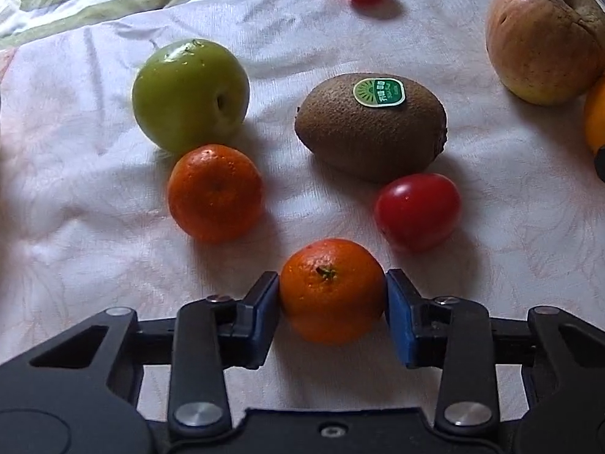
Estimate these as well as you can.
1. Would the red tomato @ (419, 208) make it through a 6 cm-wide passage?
yes
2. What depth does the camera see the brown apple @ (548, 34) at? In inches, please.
Somewhere near 7.3 in.
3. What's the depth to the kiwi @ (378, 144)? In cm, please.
The kiwi @ (378, 144) sits about 17.8 cm away.
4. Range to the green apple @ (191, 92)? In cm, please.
It's 18.5 cm away.
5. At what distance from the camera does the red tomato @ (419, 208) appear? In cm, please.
Maybe 16.4 cm.
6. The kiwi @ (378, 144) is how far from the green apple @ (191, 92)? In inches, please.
Somewhere around 3.2 in.
